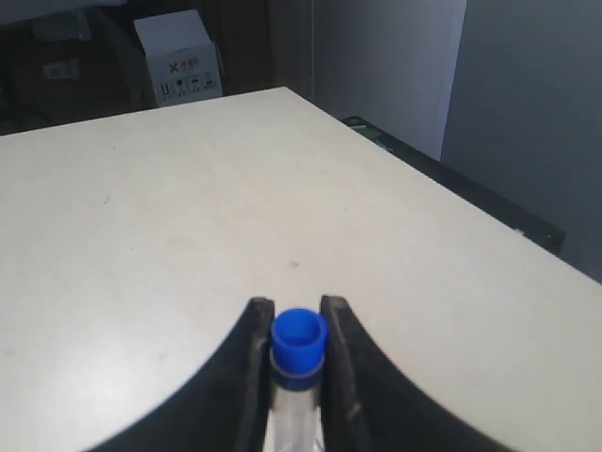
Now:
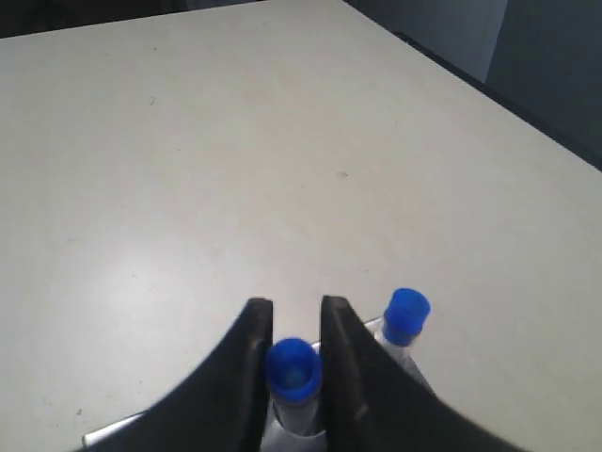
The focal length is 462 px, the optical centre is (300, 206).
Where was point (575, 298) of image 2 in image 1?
[524, 381]
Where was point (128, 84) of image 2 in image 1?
[84, 183]
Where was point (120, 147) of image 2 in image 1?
[70, 248]
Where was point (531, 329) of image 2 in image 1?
[483, 419]
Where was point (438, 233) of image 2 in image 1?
[388, 320]
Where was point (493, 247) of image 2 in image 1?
[442, 331]
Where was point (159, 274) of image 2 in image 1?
[99, 385]
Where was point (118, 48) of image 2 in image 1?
[78, 148]
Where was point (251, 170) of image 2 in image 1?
[202, 265]
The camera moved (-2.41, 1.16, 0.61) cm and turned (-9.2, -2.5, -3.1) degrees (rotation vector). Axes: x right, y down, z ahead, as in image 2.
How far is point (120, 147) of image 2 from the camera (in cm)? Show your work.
Match in image 1: (70, 248)
Lens distortion: small
Without the rotation = (70, 248) rotated by (9.2, 2.5, 3.1) degrees = (95, 162)
Disparity in x = 95 − 120 = -25 px
Pixels from centre = 95 − 300 = -205 px
Depth = (focal length × move right − pixels from centre × move ahead) / disparity = (462 × (-2.41) − (-205) × 0.61) / (-25) = (-1113.42 − (-125.05)) / (-25) = -988.37 / (-25) = 39.5 cm
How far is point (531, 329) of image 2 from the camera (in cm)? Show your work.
Match in image 1: (483, 419)
Lens distortion: small
Without the rotation = (483, 419) rotated by (9.2, 2.5, 3.1) degrees = (486, 347)
Disparity in x = 486 − 531 = -45 px
Pixels from centre = 486 − 300 = 186 px
Depth = (focal length × move right − pixels from centre × move ahead) / disparity = (462 × (-2.41) − 186 × 0.61) / (-45) = (-1113.42 − 113.46) / (-45) = -1226.88 / (-45) = 27.3 cm
